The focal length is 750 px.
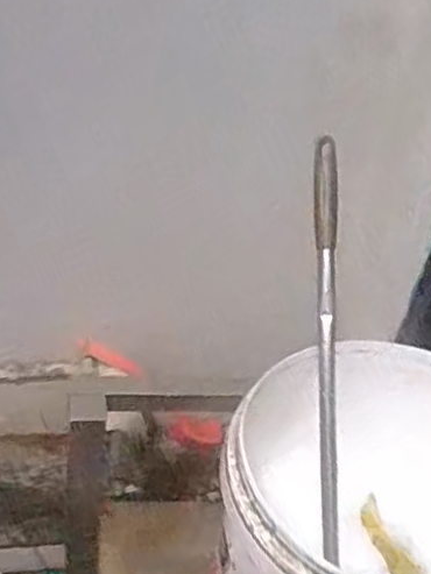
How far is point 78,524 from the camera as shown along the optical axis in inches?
56.79

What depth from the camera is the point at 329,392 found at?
766mm

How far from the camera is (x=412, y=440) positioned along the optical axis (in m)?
0.808

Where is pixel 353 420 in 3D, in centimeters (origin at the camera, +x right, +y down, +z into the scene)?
(14.8, 14.6, 81.8)

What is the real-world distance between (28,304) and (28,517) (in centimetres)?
46.7

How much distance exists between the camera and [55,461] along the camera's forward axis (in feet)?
4.363

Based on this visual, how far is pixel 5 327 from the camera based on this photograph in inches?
47.25

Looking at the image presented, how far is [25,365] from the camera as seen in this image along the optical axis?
1219 millimetres

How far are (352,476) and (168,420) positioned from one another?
23.14 inches

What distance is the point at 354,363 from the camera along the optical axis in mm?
790

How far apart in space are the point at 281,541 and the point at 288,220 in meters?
0.779

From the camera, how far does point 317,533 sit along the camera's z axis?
2.628 ft

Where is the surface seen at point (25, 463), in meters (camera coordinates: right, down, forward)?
(-0.347, 0.322, 1.318)

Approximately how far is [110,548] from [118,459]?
49.6 cm

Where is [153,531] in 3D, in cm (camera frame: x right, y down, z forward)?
(-7.5, 30.0, 88.8)

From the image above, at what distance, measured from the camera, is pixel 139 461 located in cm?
137.6
